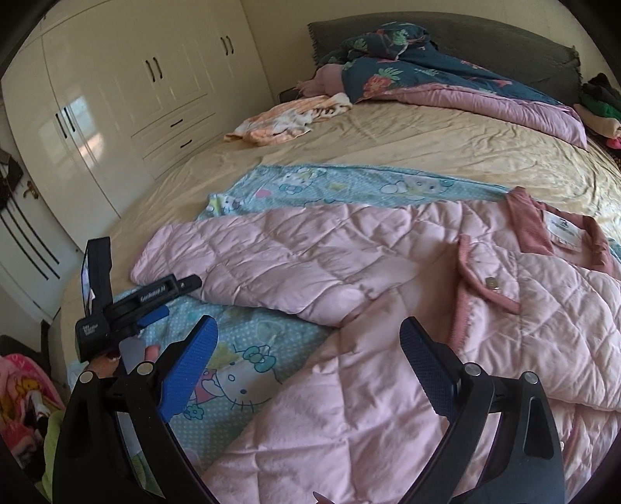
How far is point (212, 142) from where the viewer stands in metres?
1.82

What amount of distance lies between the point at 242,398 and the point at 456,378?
207mm

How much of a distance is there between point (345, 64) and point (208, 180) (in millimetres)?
993

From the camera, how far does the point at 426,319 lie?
0.636ft

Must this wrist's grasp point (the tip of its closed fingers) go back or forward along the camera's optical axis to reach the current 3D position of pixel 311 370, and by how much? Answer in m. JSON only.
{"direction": "forward", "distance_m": 0.055}

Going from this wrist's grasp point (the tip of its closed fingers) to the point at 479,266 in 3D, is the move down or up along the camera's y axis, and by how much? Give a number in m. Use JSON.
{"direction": "up", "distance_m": 0.025}

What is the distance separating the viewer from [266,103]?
2183 millimetres

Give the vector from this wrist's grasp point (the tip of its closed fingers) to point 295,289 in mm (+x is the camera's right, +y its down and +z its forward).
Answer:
(-14, -2, 111)

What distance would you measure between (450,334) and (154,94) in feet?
6.88

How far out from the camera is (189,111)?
153.2 centimetres

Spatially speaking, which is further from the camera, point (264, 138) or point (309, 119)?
point (309, 119)

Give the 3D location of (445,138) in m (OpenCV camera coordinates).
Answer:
(0.373, -0.315, 0.516)

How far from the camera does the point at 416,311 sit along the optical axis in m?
0.20

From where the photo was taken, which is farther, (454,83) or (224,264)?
(454,83)

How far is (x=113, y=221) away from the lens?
129.2 cm

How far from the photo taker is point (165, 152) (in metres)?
1.50

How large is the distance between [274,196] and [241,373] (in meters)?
0.33

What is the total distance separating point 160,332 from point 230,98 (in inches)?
89.04

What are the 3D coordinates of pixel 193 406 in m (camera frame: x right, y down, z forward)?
(-0.125, 0.164, 0.197)

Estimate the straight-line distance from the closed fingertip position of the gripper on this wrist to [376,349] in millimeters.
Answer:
90

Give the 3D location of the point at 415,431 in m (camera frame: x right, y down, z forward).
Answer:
(0.081, 0.134, 0.129)

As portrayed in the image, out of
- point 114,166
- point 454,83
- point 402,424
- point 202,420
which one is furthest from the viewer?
point 114,166

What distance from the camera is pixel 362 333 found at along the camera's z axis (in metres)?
0.20

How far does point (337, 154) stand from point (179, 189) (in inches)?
19.34

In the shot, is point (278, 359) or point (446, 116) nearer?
point (278, 359)

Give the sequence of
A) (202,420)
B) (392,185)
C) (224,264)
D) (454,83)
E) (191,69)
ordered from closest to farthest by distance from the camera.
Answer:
(202,420) → (224,264) → (392,185) → (454,83) → (191,69)

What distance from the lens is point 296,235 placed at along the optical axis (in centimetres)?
30.8
